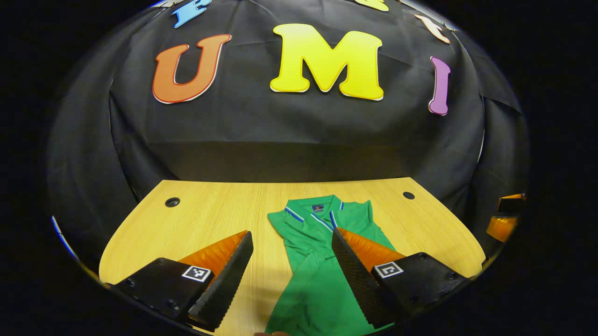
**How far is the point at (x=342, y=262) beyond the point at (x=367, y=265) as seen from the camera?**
1.2 in

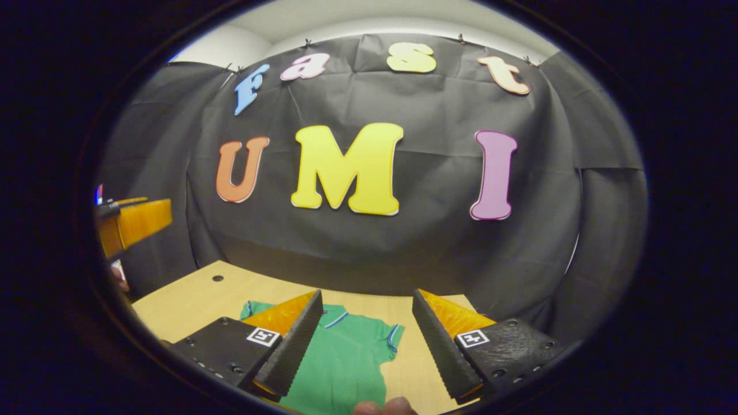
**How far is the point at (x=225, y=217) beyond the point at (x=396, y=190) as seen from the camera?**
3.3 in

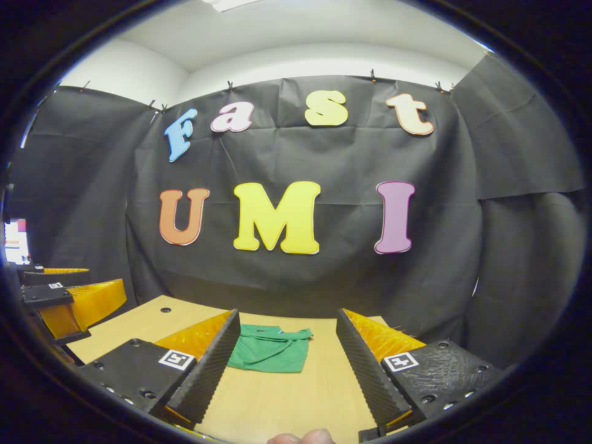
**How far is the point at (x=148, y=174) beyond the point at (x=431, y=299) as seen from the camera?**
8.9 in

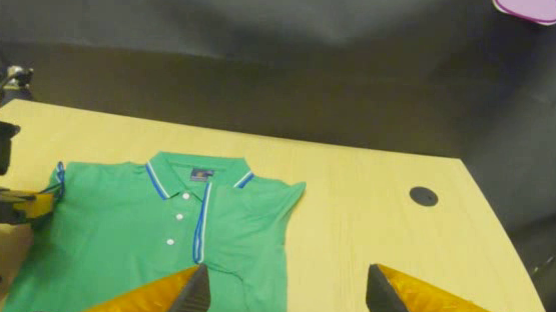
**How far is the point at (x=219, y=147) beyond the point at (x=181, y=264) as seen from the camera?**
8.9 in

